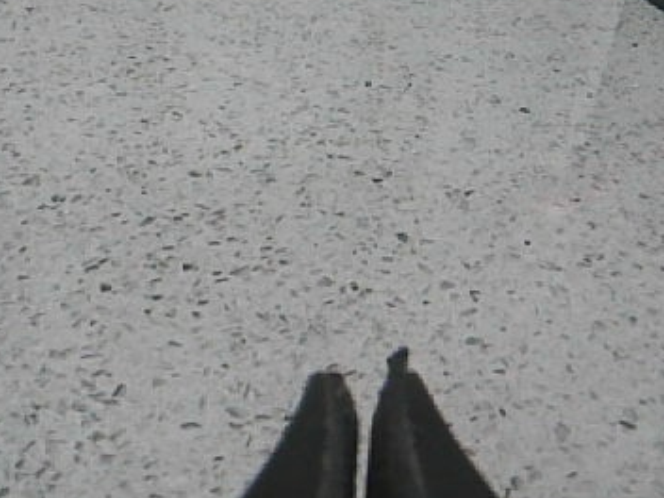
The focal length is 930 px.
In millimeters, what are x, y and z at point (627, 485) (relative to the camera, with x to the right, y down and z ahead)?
(52, 41, 166)

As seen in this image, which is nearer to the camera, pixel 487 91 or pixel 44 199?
pixel 44 199

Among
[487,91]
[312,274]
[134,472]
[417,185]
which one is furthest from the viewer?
[487,91]

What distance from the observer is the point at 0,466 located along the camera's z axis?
162 mm

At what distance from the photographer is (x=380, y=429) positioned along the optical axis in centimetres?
10.1

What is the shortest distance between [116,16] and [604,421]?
0.20 m

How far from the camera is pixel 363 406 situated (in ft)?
0.34

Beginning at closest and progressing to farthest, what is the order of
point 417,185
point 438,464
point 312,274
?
1. point 438,464
2. point 312,274
3. point 417,185

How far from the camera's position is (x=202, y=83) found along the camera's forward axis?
10.34 inches

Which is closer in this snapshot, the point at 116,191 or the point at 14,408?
the point at 14,408

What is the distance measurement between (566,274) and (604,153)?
0.05 meters

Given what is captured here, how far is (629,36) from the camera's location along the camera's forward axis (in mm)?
302

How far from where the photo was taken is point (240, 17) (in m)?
0.29

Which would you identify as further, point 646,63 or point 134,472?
point 646,63

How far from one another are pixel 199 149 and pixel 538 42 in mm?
124

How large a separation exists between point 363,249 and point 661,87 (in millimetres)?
125

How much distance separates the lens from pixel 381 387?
0.11 m

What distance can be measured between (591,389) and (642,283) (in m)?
0.04

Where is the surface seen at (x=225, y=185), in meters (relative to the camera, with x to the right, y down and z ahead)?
(-0.026, -0.015, 0.226)

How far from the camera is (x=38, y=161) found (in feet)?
0.75

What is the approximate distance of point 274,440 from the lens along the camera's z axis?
0.555 ft

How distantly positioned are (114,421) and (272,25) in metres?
0.16

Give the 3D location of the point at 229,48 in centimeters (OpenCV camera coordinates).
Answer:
(-3.1, -6.1, 27.9)
